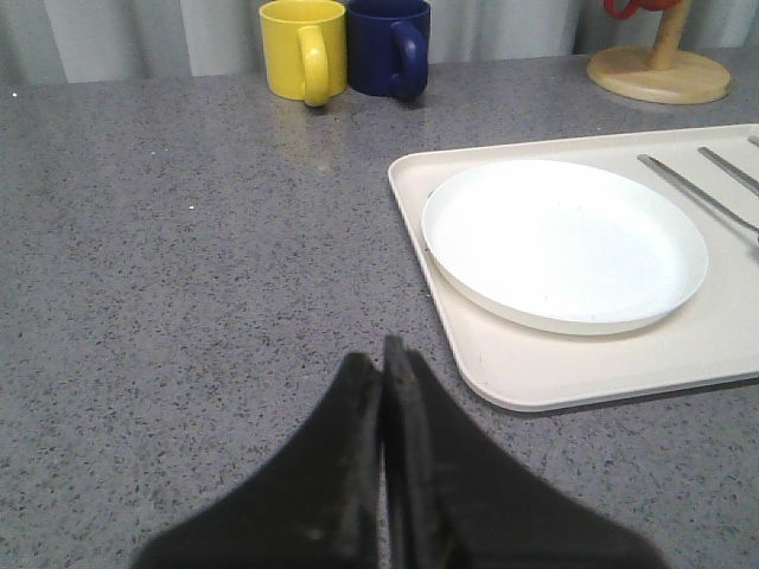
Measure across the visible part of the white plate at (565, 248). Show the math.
True size: about 18.2 cm
Edge pixels: (422, 219), (705, 276)
Size in the image = sqrt((705 - 422)^2 + (276 - 219)^2) = 289 px
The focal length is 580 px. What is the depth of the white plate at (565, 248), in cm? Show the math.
Depth = focal length * true size / size in the image = 580 * 18.2 / 289 = 36.5 cm
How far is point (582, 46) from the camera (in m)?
0.72
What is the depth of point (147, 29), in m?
0.65
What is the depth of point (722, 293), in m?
0.37
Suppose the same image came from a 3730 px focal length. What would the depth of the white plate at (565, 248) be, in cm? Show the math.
Depth = focal length * true size / size in the image = 3730 * 18.2 / 289 = 234.9 cm
